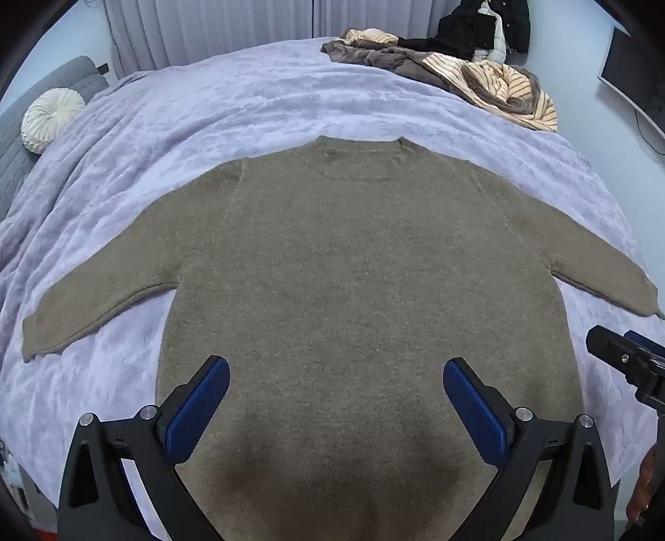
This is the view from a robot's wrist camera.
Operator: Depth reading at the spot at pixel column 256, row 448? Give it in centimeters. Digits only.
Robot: 15.8
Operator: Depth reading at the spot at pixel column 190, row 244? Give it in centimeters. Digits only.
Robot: 25.6
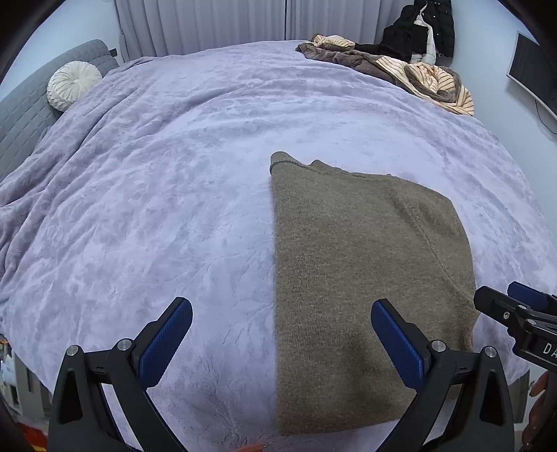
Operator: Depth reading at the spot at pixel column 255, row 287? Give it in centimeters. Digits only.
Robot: 20.5
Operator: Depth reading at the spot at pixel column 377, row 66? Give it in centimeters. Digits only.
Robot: 52.1
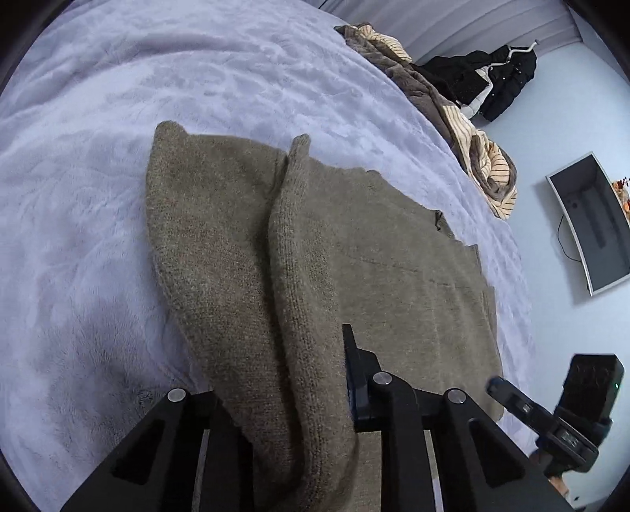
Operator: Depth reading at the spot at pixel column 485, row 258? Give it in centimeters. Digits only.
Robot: 37.2
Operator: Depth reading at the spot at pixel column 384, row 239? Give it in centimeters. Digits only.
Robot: 20.6
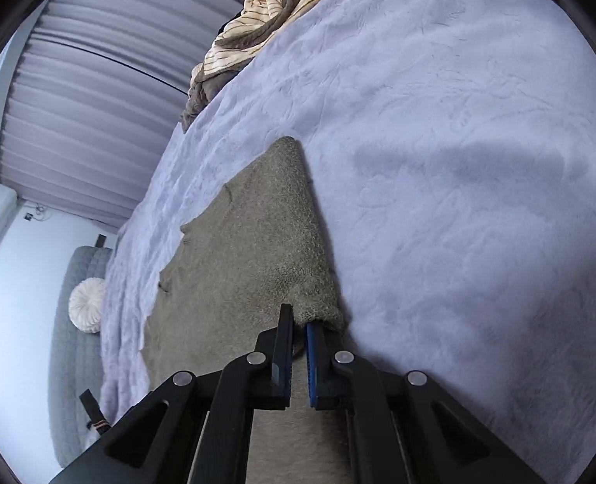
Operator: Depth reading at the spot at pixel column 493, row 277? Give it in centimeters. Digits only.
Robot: 6.1
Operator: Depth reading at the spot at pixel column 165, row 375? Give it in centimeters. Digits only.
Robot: 25.1
